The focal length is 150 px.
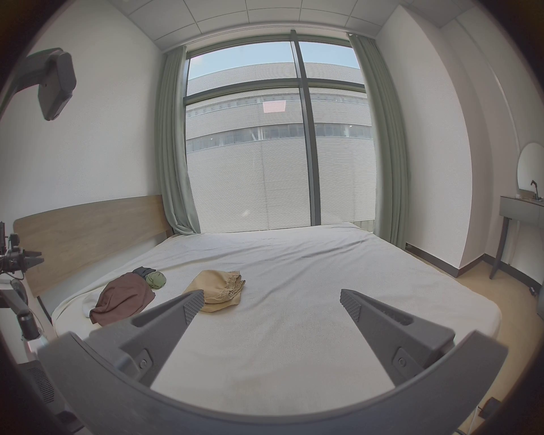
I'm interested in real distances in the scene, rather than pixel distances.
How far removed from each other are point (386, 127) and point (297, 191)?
124.3 cm

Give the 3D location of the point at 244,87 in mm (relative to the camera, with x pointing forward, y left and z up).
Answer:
(1322, 307, 1492)

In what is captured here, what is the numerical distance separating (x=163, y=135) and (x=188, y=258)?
4.417ft

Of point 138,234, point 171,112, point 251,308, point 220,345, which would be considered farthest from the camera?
point 171,112

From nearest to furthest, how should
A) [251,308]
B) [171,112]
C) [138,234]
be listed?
[251,308] → [138,234] → [171,112]

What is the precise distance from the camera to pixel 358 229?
1.222 meters

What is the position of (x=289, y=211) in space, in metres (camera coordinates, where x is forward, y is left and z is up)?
(1.620, -0.203, 0.067)

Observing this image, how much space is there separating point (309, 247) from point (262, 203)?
82.1cm

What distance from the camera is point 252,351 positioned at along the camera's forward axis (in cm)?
30.5

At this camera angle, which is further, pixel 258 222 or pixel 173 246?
pixel 258 222

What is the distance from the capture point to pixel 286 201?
1.602m

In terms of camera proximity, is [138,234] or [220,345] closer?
[220,345]

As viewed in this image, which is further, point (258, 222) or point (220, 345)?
point (258, 222)

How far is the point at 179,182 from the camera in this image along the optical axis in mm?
1362

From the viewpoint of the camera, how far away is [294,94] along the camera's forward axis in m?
1.385

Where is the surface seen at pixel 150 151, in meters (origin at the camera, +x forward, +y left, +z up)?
(1.248, 1.336, 0.729)

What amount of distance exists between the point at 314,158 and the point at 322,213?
57.5 cm

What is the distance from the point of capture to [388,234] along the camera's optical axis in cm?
135.7

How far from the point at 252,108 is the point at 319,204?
1.310 meters

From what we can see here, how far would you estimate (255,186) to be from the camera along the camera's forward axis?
1.569m

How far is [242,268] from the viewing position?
2.479ft

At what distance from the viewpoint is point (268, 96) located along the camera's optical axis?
4.566ft

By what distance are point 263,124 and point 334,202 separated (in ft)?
3.792
